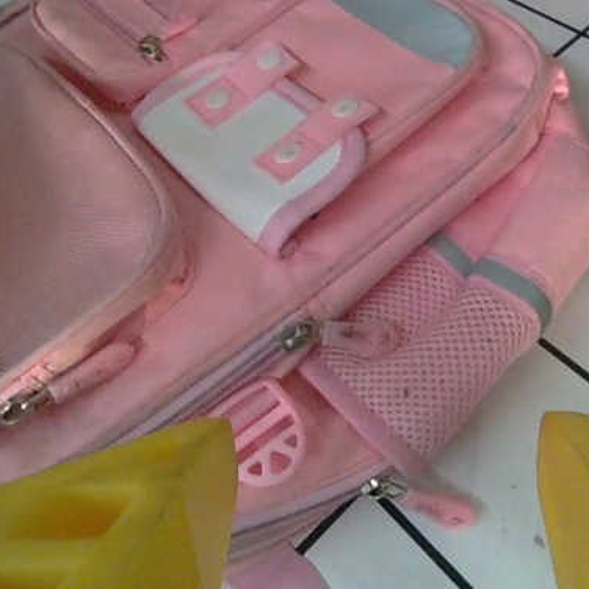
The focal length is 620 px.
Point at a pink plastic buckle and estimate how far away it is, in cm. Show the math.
Location: (270, 440)
Opposite edges: (242, 391), (284, 478)
Span in the image = sqrt((284 - 242)^2 + (478 - 391)^2) = 97 px
Physical span ≈ 3.4 cm
Depth = focal length * physical span / span in the image = 620 * 3.4 / 97 = 21.7 cm
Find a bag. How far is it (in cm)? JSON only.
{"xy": [263, 180], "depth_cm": 26.2}
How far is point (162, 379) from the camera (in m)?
0.23
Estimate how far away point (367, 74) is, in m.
0.30
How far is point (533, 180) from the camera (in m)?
0.28
